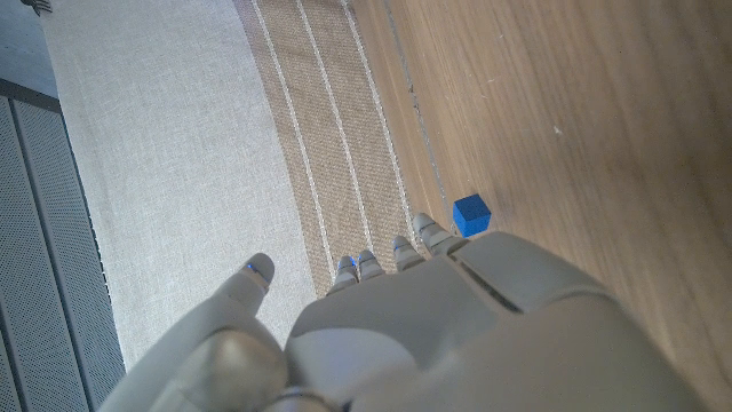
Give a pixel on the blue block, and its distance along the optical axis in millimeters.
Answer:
(471, 214), 242 millimeters

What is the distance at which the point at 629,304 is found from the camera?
0.12m

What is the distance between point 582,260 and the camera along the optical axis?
14.6 cm

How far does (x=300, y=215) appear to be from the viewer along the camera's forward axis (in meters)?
0.64

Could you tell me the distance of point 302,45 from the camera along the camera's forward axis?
65.6 cm

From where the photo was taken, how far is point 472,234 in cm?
25.0

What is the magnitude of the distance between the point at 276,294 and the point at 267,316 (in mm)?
55

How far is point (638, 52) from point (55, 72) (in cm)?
114.1

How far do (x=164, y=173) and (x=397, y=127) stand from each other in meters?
0.61

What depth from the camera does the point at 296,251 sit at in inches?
25.20

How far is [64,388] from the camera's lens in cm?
110.3

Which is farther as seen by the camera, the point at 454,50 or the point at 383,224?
the point at 383,224

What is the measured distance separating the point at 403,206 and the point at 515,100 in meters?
0.47

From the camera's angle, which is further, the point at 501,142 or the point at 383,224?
the point at 383,224

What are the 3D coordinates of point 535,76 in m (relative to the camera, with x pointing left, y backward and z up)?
(-0.098, -0.143, 0.070)

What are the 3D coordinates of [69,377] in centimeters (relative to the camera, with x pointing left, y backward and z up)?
(127.4, -112.3, -66.4)

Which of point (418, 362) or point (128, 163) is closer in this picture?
point (418, 362)

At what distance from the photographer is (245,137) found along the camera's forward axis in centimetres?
65.9
